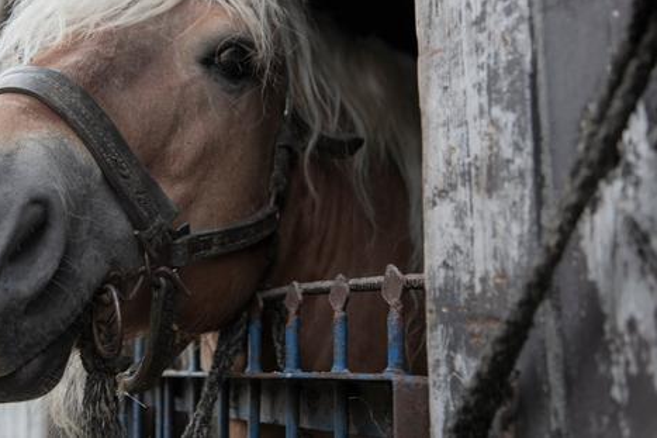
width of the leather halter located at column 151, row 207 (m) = 0.223
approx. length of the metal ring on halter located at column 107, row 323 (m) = 0.064
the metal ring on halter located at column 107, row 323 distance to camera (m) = 1.132
